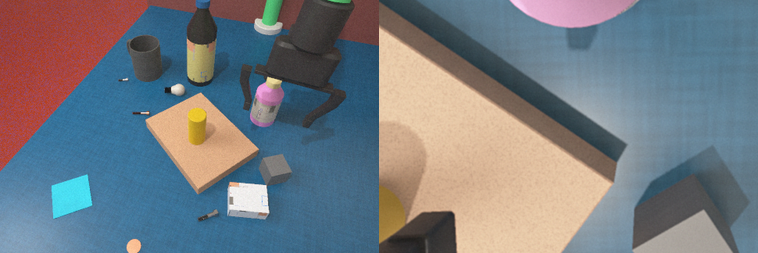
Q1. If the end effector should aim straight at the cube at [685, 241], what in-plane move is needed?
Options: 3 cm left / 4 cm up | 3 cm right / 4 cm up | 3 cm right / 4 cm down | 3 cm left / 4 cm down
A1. 3 cm right / 4 cm down

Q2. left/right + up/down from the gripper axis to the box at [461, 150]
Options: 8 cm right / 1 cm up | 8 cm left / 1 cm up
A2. 8 cm left / 1 cm up

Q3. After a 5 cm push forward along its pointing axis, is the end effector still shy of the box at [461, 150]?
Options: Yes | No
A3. Yes

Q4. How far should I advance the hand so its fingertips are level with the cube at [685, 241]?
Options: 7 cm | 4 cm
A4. 7 cm

